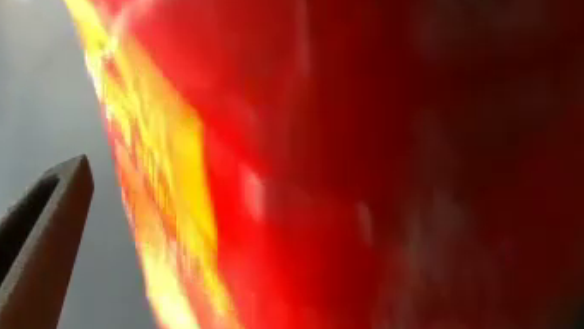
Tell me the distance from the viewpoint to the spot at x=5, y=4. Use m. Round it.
about 0.35 m
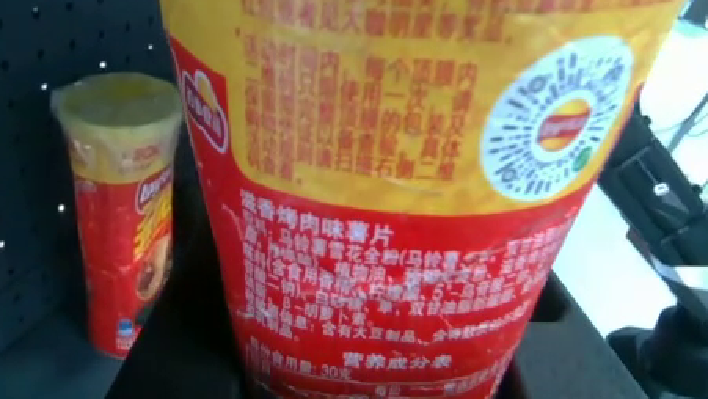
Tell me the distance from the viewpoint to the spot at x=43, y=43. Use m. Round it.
about 0.30 m
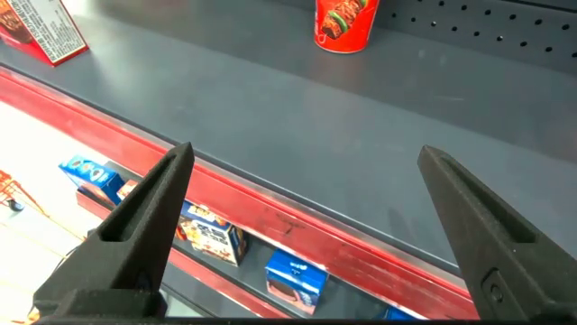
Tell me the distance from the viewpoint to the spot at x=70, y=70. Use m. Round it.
about 0.32 m
